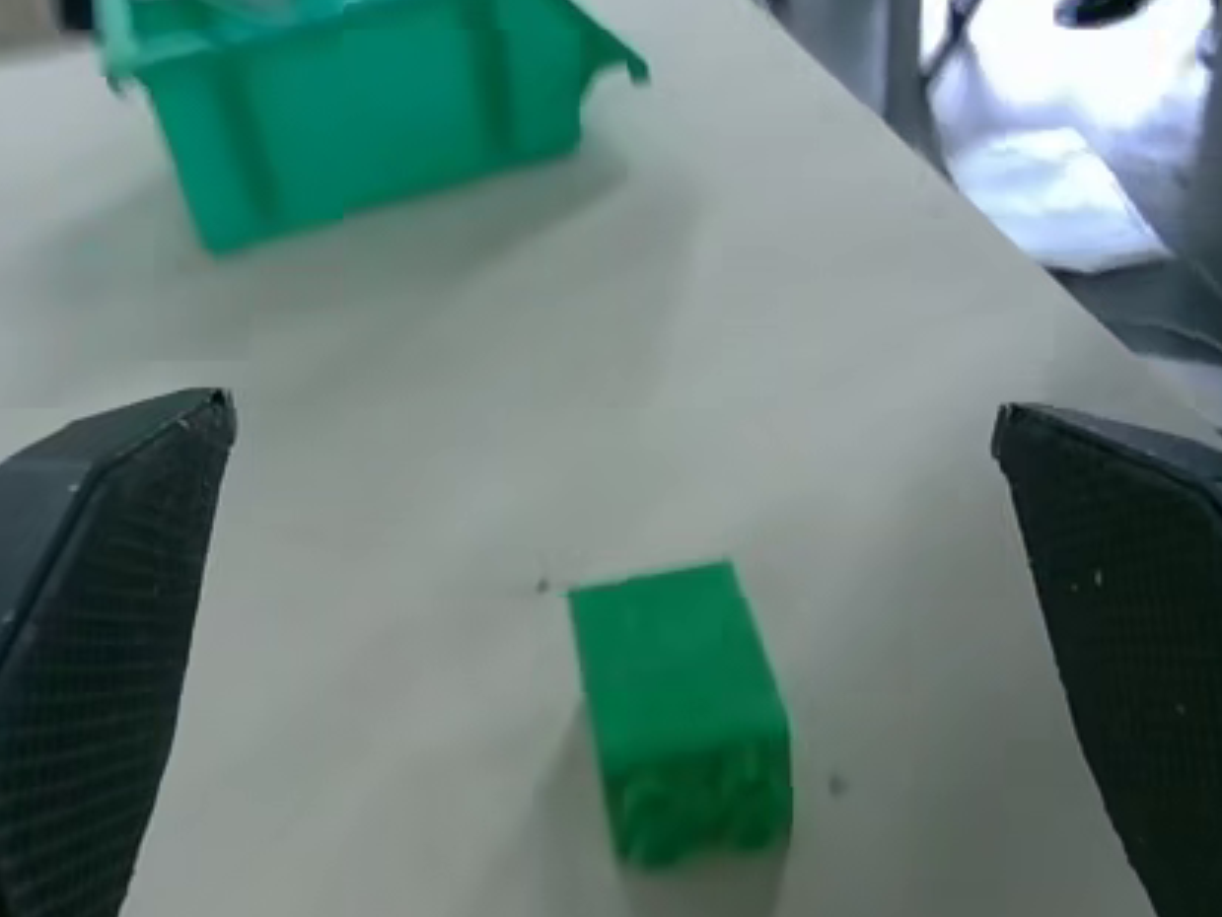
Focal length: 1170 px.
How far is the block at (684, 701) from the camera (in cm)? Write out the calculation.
Real size ≈ 5.1 cm
Opposite edges: (663, 571), (710, 854)
Apparent size = √((710 - 663)² + (854 - 571)²) = 287 px
Distance = focal length × real size / apparent size = 1170 × 5.1 / 287 = 20.8 cm
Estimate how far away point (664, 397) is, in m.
0.332
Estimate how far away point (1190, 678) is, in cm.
7.3
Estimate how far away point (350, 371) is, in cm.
37.3
